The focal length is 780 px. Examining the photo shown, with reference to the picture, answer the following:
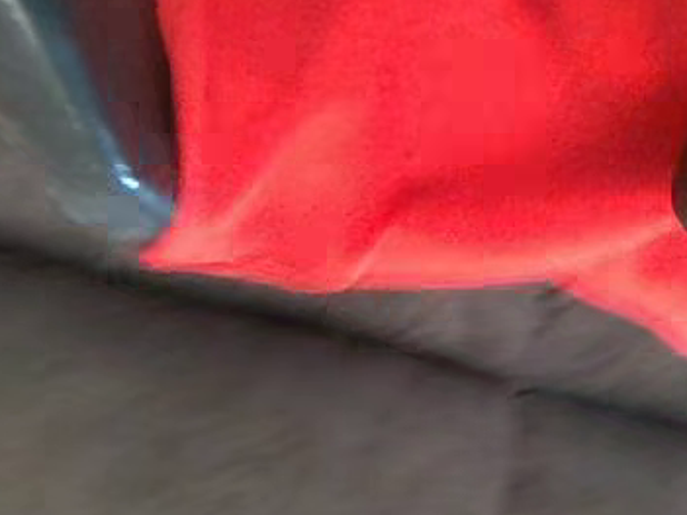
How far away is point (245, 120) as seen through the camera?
0.089 meters

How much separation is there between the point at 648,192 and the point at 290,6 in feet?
0.167

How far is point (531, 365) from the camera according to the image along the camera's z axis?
2.711 ft

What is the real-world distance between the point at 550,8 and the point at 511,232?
0.094 feet

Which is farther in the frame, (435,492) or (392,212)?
(435,492)

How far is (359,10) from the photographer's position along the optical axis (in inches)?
3.57

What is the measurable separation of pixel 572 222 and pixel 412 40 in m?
0.031

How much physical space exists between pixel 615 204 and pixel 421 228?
26 mm

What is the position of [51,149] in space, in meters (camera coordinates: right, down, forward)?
(-0.026, -0.010, 0.072)

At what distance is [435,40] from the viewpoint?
93 mm

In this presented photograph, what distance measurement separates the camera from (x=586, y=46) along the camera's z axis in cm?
9.3

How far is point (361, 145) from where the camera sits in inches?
3.80

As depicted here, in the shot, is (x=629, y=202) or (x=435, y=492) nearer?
(x=629, y=202)

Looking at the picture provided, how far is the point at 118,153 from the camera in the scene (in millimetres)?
75

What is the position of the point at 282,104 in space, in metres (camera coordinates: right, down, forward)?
(-0.007, -0.018, 0.090)

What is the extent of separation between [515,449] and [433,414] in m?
0.108

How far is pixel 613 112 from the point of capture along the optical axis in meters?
0.095

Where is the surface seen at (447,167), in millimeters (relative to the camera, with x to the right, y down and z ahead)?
(14, -12, 100)

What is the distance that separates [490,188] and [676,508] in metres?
0.893

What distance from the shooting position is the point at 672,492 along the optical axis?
2.805 ft
